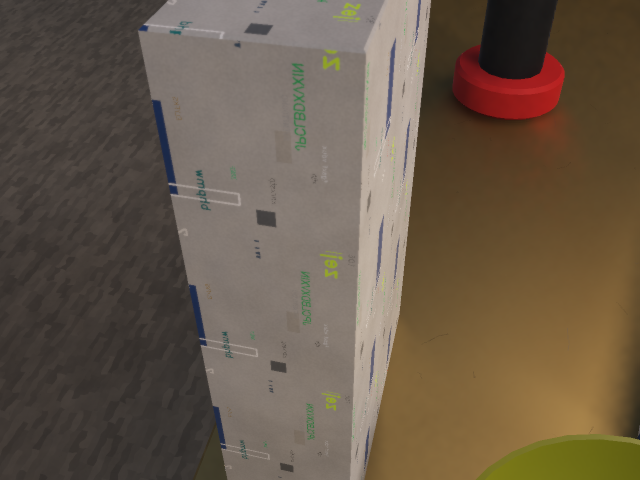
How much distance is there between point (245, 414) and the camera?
28.5cm

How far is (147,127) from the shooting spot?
241.1 centimetres

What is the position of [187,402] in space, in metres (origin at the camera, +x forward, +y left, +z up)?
(1.538, 0.302, -0.371)

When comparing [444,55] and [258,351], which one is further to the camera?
[444,55]

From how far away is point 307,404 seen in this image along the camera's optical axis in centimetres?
26.9

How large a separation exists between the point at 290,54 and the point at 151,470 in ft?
4.578

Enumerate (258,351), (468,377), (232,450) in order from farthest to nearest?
(468,377) > (232,450) > (258,351)

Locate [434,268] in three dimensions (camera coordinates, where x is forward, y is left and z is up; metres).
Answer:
(0.522, -0.089, -0.022)

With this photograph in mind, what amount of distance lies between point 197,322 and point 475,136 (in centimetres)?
47.2

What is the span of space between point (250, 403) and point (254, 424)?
15 mm

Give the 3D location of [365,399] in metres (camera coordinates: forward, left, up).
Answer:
(0.314, -0.021, -0.074)

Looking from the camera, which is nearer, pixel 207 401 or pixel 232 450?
pixel 232 450

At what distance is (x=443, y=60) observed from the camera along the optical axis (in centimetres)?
77.8

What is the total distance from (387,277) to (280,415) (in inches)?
3.55

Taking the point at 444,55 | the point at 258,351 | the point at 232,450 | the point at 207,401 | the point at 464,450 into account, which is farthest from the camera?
the point at 207,401

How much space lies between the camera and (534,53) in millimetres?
656

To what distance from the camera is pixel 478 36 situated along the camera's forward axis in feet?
2.704

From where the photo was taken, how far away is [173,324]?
1714mm

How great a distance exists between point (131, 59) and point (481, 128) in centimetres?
242.1

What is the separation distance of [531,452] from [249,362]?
162mm

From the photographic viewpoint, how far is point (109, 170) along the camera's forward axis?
2217 millimetres

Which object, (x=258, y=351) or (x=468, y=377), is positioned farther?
(x=468, y=377)

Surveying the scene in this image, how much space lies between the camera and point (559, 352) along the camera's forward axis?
459 millimetres
